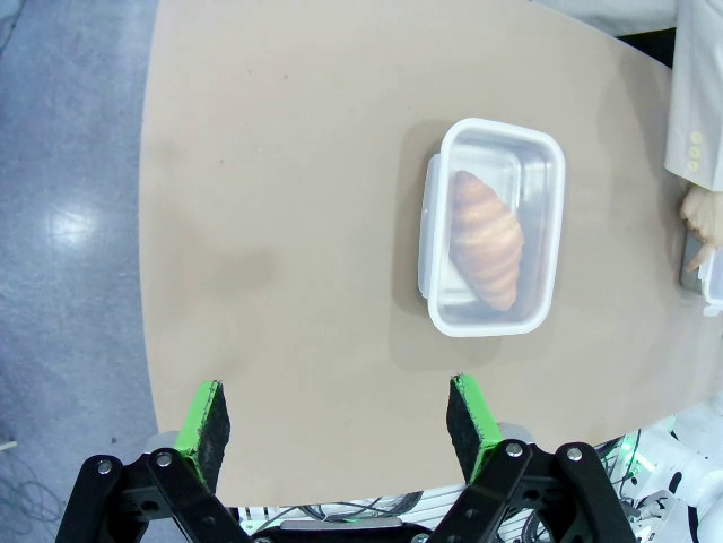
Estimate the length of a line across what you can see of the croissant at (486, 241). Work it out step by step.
Actual size ≈ 12.7 cm
Opposite edges: (486, 184), (486, 303)
Size in the image = 303 - 184 = 119 px
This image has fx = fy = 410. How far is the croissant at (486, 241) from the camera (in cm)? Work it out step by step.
Depth = focal length · actual size / size in the image = 410 · 12.7 / 119 = 43.8 cm
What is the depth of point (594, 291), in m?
0.47
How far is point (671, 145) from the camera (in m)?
0.42
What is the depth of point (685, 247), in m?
0.50
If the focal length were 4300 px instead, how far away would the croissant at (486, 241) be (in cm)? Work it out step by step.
Depth = focal length · actual size / size in the image = 4300 · 12.7 / 119 = 458.9 cm
